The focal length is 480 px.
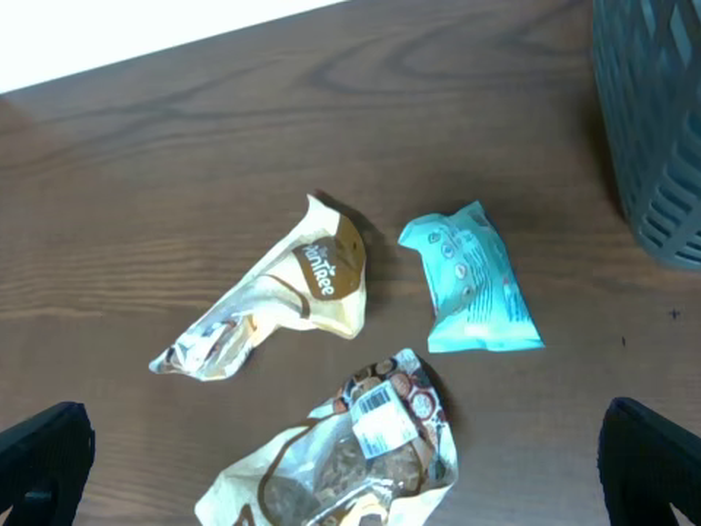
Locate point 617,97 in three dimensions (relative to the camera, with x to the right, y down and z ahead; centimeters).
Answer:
(17.5, -10.9, 32.3)

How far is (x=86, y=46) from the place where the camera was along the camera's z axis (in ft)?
1.946

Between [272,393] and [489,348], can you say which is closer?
[489,348]

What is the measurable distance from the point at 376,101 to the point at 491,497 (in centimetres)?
36.0

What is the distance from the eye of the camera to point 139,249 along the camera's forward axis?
1.643 feet

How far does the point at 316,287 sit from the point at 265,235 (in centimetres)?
10.9

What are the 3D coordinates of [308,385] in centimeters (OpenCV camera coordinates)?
(-3.6, 10.3, 40.0)

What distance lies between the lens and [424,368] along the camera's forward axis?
0.380 m

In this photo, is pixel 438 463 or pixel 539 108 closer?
pixel 438 463

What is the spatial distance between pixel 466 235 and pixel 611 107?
0.137m

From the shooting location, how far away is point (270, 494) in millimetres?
352

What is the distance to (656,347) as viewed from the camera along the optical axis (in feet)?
1.121

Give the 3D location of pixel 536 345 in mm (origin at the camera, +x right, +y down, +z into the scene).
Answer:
(135, 60, 357)

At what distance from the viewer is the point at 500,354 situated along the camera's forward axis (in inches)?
14.46

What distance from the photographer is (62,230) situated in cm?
54.6

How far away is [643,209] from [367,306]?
0.684ft

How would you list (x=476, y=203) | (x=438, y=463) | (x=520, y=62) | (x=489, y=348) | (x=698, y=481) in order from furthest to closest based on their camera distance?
1. (x=520, y=62)
2. (x=476, y=203)
3. (x=489, y=348)
4. (x=438, y=463)
5. (x=698, y=481)

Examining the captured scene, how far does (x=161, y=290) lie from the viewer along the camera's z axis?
47.5 centimetres

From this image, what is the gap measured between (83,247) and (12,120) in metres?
0.289

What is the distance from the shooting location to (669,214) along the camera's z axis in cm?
27.5

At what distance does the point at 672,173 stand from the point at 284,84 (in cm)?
39.0

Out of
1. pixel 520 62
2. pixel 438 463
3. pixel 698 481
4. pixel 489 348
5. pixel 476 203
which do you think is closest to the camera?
pixel 698 481

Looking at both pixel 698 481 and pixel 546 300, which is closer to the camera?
pixel 698 481
